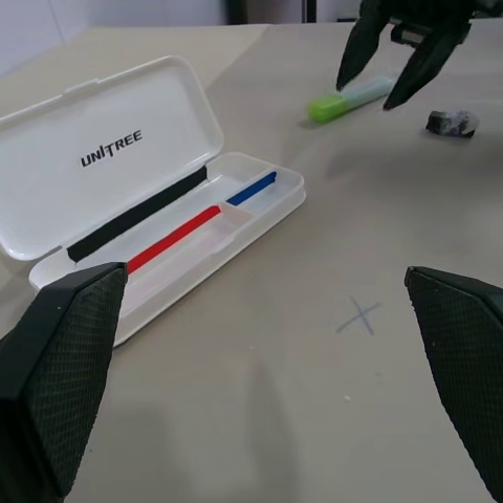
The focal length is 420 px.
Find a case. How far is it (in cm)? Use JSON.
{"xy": [108, 172], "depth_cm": 28.3}
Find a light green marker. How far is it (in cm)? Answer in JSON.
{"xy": [329, 107], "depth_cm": 40.7}
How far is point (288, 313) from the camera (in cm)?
24.1
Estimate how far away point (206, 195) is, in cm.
33.6
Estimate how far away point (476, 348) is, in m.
0.075
